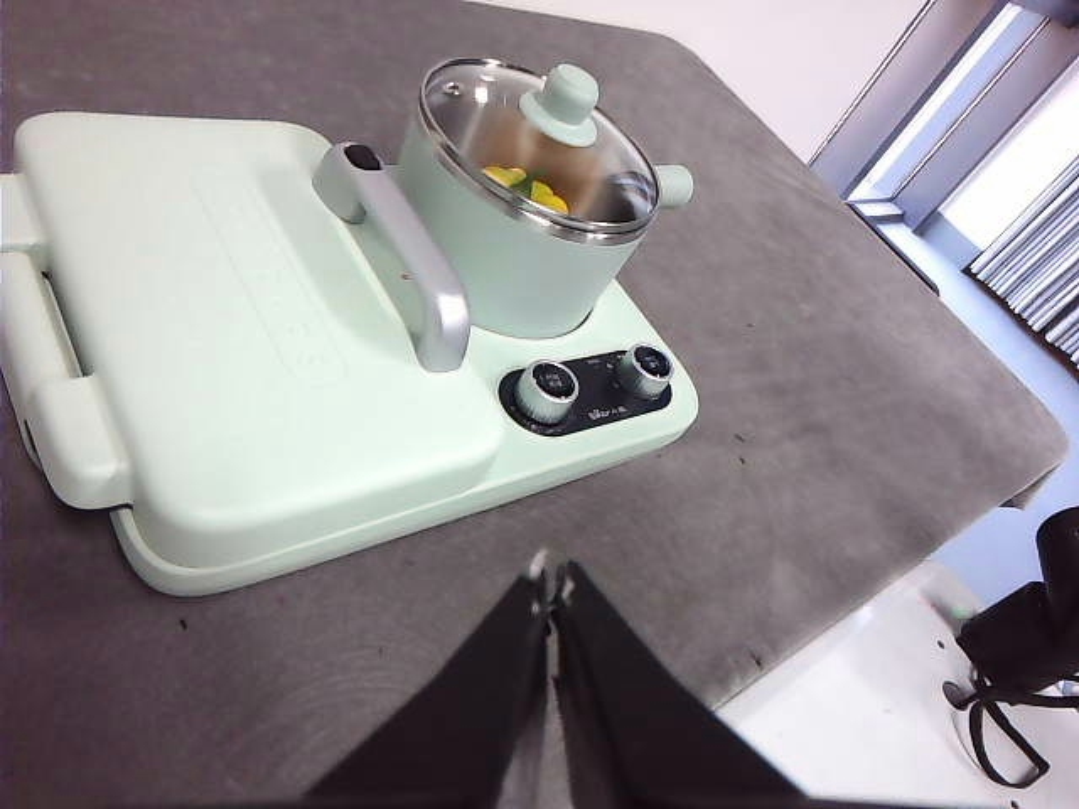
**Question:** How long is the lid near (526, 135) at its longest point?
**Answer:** 14.9 cm end to end.

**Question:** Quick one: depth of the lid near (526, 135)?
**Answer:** That's 44.2 cm.

